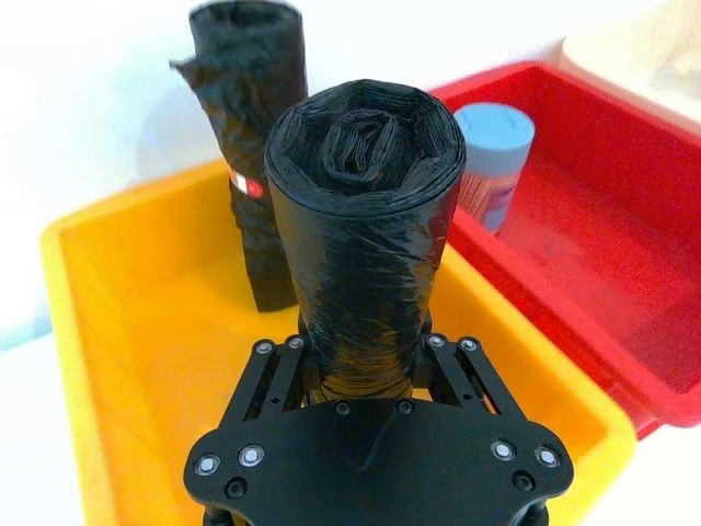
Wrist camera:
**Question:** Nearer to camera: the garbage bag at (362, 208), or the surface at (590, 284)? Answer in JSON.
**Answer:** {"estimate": "garbage bag at (362, 208)"}

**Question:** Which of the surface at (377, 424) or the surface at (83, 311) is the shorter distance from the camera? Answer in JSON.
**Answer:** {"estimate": "surface at (377, 424)"}

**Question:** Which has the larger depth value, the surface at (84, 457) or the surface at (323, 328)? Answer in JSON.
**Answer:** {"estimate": "surface at (84, 457)"}

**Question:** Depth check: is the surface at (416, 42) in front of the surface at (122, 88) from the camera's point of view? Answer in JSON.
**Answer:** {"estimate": false}

